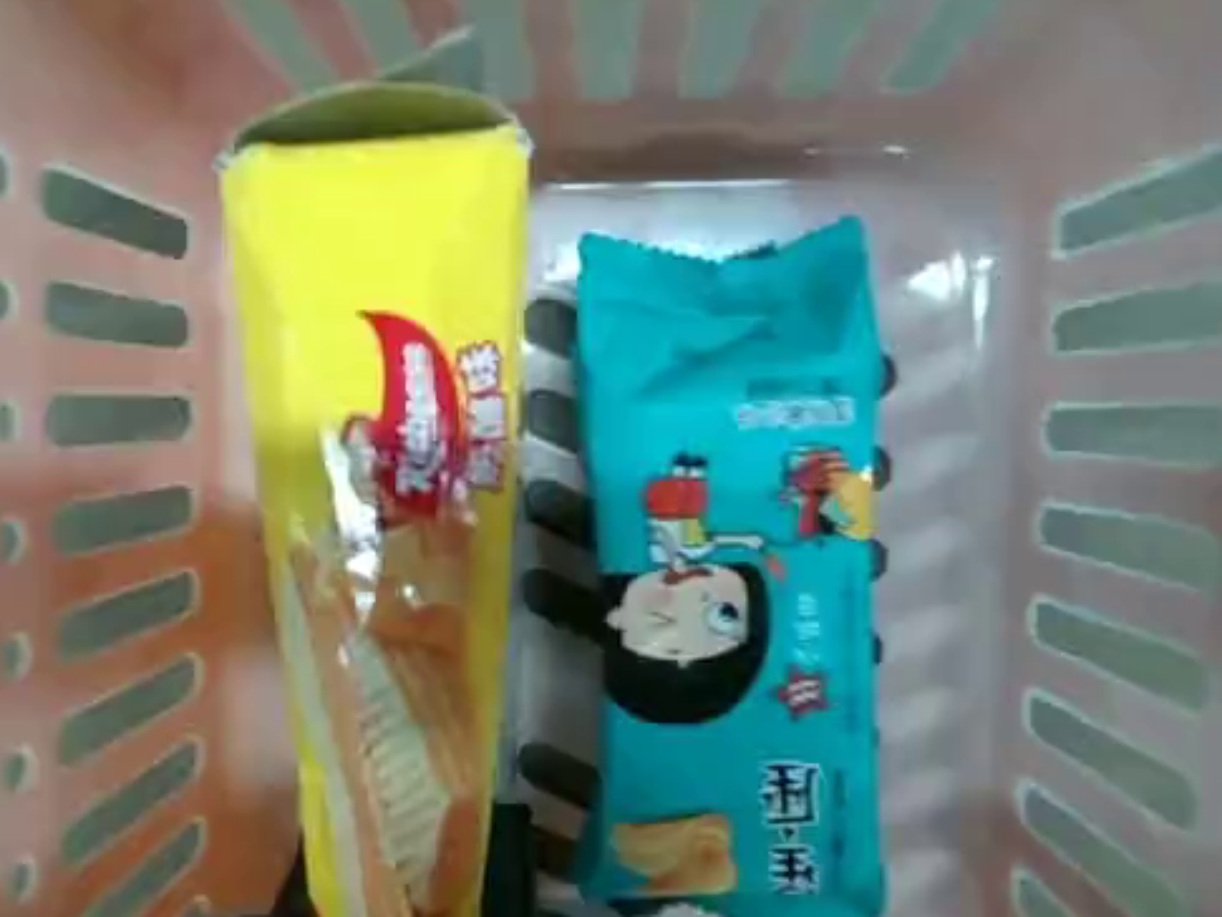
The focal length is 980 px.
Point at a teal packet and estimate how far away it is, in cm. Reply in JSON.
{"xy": [731, 376], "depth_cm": 16.1}
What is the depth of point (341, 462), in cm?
10.2
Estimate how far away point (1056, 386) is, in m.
0.17
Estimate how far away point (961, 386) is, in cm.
18.6
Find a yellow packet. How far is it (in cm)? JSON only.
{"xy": [379, 197], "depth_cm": 10.2}
